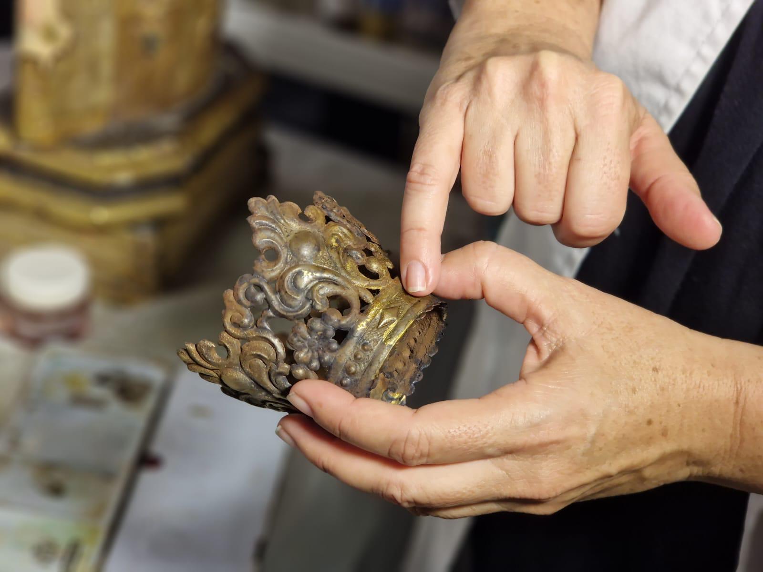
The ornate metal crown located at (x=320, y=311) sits 46 centimetres from the camera.
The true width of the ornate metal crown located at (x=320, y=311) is 10 centimetres.
